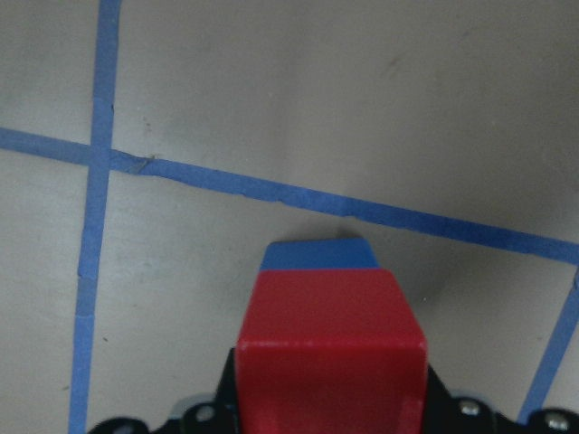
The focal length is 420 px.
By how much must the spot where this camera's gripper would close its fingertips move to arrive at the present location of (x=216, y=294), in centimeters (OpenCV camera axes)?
(-4.9, -1.9, 5.2)

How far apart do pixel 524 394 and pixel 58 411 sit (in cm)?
25.3

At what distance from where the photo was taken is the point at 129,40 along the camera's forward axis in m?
0.184

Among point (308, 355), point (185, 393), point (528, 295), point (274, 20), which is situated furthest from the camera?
point (185, 393)

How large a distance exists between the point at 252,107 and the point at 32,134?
0.105m

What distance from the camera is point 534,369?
21.4cm

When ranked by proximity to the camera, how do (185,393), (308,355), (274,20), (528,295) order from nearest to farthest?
(308,355), (274,20), (528,295), (185,393)

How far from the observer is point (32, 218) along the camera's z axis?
207mm

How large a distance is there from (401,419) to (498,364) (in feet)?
0.400

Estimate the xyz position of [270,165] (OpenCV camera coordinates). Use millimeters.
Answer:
(-9, -24, 195)

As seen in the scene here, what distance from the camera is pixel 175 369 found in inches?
8.83

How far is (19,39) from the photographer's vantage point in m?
0.186

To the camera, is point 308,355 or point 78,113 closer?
point 308,355

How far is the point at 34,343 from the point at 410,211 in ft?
0.681

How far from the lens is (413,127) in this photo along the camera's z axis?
18.8 cm

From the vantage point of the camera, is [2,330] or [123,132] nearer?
[123,132]

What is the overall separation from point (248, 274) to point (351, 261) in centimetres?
6.0

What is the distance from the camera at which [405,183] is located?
0.637 feet

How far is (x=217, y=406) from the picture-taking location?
0.114 meters

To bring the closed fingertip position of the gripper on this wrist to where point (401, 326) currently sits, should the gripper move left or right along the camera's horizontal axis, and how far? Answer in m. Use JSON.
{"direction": "right", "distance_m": 0.019}

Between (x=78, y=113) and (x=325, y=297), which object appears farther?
(x=78, y=113)

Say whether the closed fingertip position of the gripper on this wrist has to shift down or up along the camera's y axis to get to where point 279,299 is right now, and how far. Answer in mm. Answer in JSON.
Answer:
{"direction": "up", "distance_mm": 31}

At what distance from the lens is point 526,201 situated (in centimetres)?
19.3

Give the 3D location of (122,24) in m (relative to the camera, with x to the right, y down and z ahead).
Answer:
(-0.074, -0.084, 0.183)

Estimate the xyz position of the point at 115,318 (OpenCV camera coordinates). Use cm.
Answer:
(-9.1, 5.3, 21.9)

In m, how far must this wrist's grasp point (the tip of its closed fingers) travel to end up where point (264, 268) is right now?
0.045

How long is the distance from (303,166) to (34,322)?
0.538ft
